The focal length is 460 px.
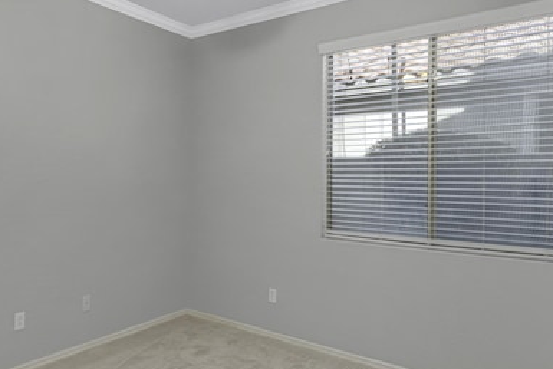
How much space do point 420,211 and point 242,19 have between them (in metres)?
2.06

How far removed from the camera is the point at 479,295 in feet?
9.51

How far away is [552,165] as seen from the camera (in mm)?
2735

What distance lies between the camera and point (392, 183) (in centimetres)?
325

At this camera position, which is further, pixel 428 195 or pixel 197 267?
pixel 197 267

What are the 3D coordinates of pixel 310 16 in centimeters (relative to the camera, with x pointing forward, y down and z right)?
(349, -126, 24)

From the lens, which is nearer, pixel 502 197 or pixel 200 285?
pixel 502 197

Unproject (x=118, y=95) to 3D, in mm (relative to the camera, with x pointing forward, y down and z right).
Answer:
(3462, -694, -1236)

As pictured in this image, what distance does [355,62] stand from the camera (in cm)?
335

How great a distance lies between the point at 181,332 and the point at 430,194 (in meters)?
2.16

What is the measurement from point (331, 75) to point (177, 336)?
2.33 metres

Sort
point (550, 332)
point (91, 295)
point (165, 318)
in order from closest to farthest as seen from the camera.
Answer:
point (550, 332), point (91, 295), point (165, 318)

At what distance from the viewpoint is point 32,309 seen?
2.87 m

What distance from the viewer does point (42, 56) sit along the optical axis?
9.53 feet

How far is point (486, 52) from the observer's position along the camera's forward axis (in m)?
2.90

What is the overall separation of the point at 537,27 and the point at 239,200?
7.59 feet

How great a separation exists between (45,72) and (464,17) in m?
2.68

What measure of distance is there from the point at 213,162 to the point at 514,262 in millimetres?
2337

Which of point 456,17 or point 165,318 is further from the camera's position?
point 165,318

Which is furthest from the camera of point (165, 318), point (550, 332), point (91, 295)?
point (165, 318)

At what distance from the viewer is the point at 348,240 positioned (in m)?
3.38

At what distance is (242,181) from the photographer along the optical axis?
3.85 m

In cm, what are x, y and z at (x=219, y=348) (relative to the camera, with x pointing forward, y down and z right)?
(340, 121, -44)
